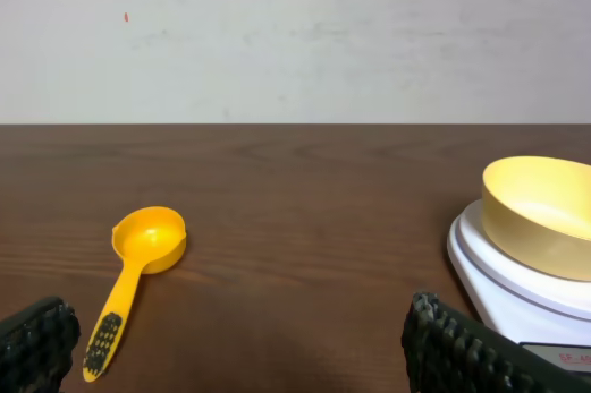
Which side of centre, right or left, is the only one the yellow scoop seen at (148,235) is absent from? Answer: right
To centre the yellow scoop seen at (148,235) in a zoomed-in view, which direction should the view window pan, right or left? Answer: left
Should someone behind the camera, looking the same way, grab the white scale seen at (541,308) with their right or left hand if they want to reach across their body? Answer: left
